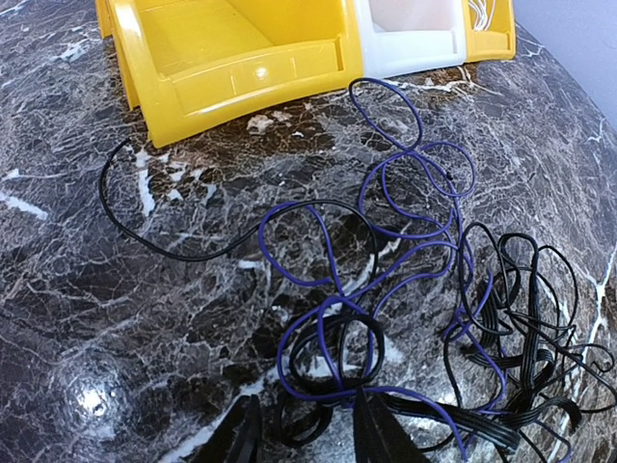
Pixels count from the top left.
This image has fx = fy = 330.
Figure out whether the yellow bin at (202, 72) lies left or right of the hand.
left

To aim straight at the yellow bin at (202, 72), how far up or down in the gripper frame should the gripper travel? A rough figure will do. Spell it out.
ninety-eight millimetres up

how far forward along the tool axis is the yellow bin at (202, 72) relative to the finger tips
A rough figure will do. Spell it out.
eighty-one millimetres

